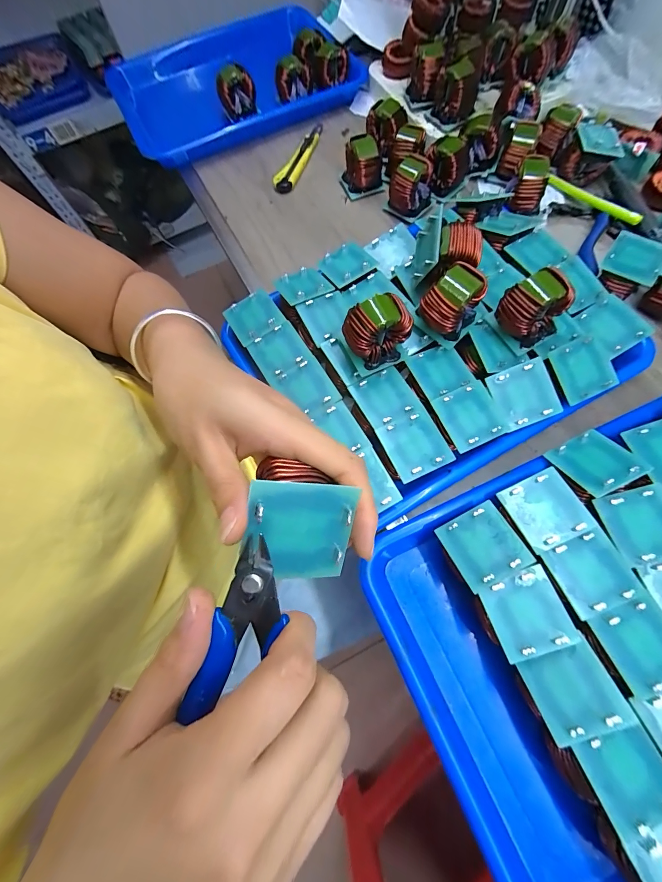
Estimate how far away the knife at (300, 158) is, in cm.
45.0
